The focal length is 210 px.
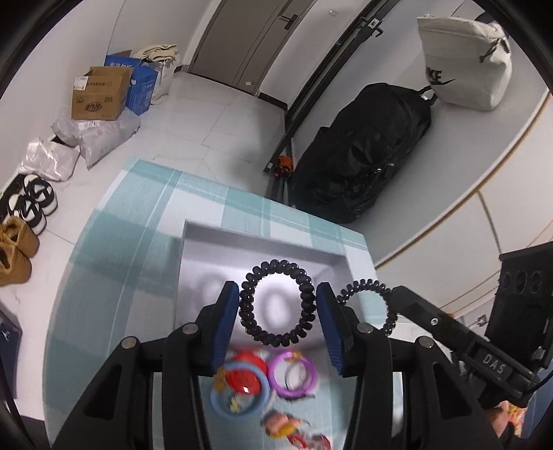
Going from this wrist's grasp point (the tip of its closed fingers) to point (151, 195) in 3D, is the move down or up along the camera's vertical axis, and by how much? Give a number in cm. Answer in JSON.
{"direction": "up", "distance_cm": 8.6}

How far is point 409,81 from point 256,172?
34.56 inches

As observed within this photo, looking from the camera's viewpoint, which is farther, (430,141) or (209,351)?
(430,141)

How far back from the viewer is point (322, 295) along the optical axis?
104 millimetres

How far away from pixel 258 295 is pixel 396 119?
427 mm

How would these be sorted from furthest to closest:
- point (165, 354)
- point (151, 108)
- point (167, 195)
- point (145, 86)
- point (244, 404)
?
point (151, 108) > point (145, 86) > point (167, 195) > point (244, 404) > point (165, 354)

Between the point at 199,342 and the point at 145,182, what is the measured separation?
245 millimetres

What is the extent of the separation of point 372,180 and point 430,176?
14.2cm

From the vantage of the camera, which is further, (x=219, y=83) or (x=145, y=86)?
(x=219, y=83)

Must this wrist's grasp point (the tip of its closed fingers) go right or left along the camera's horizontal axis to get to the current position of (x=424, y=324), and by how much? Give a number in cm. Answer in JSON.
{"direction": "right", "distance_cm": 10.4}

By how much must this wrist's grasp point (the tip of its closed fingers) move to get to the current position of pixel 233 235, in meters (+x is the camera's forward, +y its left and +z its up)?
(0.059, 0.038, 0.035)

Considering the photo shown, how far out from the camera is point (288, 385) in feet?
0.584

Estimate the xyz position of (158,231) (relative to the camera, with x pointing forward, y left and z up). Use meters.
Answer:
(0.212, 0.132, 0.005)

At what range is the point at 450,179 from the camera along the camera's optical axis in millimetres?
318

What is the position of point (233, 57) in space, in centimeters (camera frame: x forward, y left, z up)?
(162.9, 44.9, 187.3)

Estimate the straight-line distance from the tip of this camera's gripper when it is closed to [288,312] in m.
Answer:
0.115

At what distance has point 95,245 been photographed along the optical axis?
0.158 meters

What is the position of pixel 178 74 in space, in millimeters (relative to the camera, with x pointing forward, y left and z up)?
(1565, 1012, 1680)

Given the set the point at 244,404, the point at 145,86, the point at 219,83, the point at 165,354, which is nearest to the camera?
the point at 165,354

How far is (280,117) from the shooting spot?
1.879 meters

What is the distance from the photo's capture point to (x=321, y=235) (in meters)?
0.350

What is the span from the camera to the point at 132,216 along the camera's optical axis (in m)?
0.201

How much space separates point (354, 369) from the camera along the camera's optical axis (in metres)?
0.063

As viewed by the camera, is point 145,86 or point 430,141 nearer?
point 430,141

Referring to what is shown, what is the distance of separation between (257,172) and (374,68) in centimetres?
83.3

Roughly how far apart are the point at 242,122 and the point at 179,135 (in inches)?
23.55

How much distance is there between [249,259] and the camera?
0.224m
